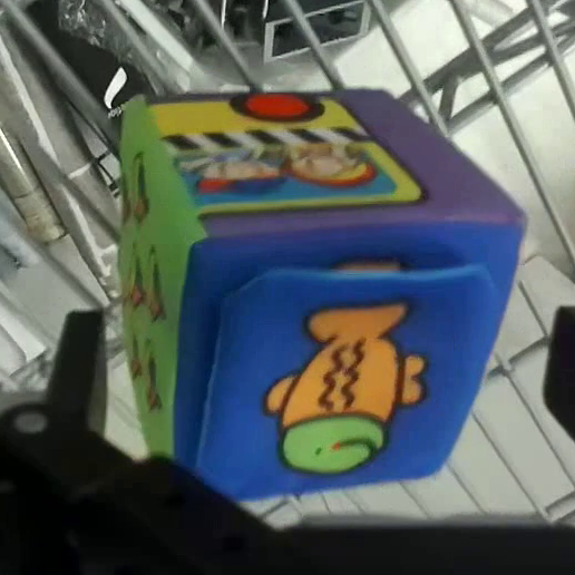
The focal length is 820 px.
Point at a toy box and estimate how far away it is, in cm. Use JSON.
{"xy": [322, 234], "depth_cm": 14.6}
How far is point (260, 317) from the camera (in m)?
0.148
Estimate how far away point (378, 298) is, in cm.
15.1
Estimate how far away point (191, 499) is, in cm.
9.3
